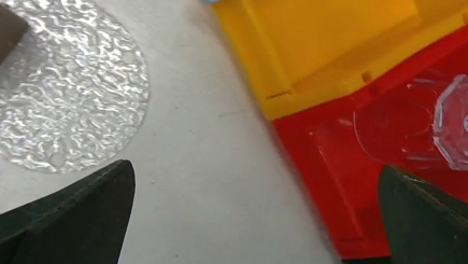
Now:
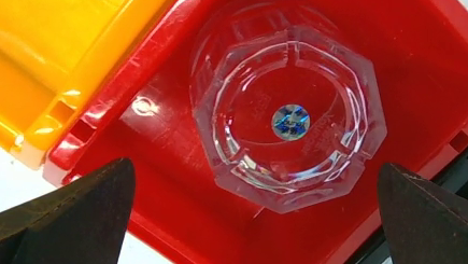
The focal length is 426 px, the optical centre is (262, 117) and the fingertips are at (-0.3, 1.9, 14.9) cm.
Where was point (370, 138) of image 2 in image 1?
out of view
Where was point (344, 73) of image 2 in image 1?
out of view
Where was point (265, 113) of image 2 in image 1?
[463, 114]
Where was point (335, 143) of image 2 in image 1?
out of view
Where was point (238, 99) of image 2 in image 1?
[454, 103]
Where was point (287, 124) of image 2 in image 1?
out of view
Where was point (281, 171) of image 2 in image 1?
[460, 148]
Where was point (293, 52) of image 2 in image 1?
out of view
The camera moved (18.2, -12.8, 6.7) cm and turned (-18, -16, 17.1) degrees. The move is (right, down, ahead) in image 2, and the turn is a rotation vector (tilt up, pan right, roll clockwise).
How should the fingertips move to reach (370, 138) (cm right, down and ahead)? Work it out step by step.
In image 1: out of view, so can't triangulate
Estimated depth: about 14.8 cm
Right of the camera = (x - centre x) * depth / focal length = (370 - 262) * 14.8 / 426 = 3.8 cm
Down from the camera = (y - centre y) * depth / focal length = (138 - 117) * 14.8 / 426 = 0.7 cm
Offset = (right, down, depth) - fingertips = (3.8, 0.7, 14.8) - (-0.3, 1.9, 14.9) = (4.1, -1.2, -0.1) cm
Between the fingers? maybe
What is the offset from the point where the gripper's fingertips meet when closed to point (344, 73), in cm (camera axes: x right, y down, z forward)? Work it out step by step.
In image 1: out of view, so can't triangulate
Estimated depth: about 14.3 cm
Right of the camera = (x - centre x) * depth / focal length = (344 - 262) * 14.3 / 426 = 2.8 cm
Down from the camera = (y - centre y) * depth / focal length = (73 - 117) * 14.3 / 426 = -1.5 cm
Offset = (right, down, depth) - fingertips = (2.8, -1.5, 14.3) - (-0.3, 1.9, 14.9) = (3.1, -3.4, -0.6) cm
Between the fingers? no
